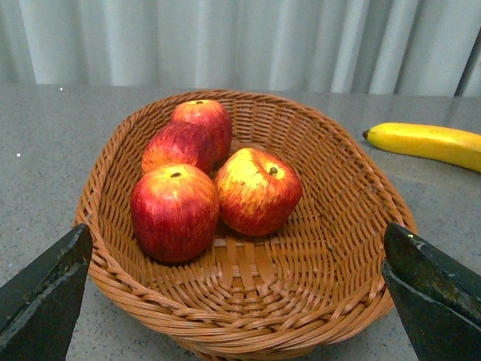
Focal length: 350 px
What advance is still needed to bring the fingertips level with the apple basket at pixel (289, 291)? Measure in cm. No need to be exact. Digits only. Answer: 9
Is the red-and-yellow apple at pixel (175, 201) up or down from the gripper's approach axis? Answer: down
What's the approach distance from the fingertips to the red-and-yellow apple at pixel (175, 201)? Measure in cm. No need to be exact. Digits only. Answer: 11
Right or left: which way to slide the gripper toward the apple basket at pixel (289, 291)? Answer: right
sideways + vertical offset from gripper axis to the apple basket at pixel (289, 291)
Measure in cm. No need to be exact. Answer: 5 to the right / 13 down
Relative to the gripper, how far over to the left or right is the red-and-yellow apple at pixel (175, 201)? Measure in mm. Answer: 26 to the left
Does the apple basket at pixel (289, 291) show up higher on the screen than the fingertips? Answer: no
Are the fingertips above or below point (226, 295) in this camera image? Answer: above
